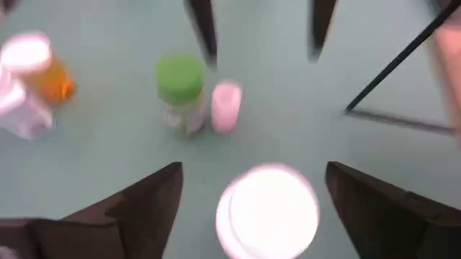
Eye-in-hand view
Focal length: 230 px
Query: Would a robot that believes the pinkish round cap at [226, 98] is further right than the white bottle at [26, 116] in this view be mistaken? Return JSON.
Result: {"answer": "no"}
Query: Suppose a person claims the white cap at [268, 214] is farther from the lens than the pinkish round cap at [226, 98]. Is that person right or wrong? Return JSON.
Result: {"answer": "wrong"}
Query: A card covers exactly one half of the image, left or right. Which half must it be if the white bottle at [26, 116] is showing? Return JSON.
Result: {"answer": "right"}
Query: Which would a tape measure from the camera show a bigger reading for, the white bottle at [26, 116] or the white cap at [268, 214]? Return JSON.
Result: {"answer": "the white bottle"}
